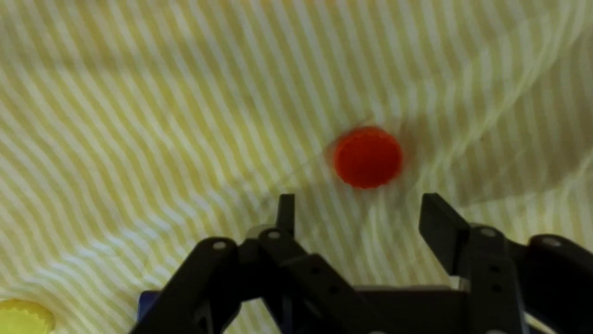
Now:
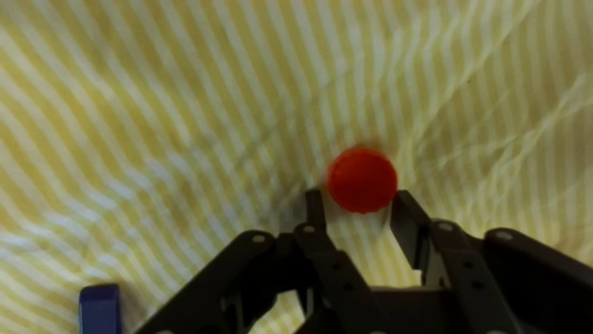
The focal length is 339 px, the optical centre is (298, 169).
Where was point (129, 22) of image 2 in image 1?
[182, 95]
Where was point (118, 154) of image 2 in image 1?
[171, 188]
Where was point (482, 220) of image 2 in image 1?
hidden
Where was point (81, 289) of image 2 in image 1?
[142, 292]
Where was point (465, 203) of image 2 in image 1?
hidden
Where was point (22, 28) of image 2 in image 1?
[116, 101]
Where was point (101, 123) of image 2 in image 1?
[161, 165]
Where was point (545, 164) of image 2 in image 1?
[580, 220]
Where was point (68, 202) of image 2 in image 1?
[136, 222]
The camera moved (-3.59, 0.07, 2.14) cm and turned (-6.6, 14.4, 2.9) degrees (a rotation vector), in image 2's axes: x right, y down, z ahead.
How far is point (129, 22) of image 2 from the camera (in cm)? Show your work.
Match in image 1: (182, 95)
Lens distortion: small
Without the rotation = (182, 95) rotated by (6.6, -14.4, -2.9) degrees = (63, 49)
Shift in x = 63 - 129 = -66 px
Pixels from centre = 63 - 298 = -235 px
Depth = (focal length * move right - pixels from centre * move ahead) / shift = (339 * (-3.59) - (-235) * 2.14) / (-66) = (-1217.01 - (-502.9)) / (-66) = -714.11 / (-66) = 10.8 cm
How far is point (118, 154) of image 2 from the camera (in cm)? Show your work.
Match in image 1: (171, 188)
Lens distortion: small
Without the rotation = (171, 188) rotated by (6.6, -14.4, -2.9) degrees = (62, 158)
Shift in x = 62 - 118 = -56 px
Pixels from centre = 62 - 298 = -236 px
Depth = (focal length * move right - pixels from centre * move ahead) / shift = (339 * (-3.59) - (-236) * 2.14) / (-56) = (-1217.01 - (-505.04)) / (-56) = -711.97 / (-56) = 12.7 cm
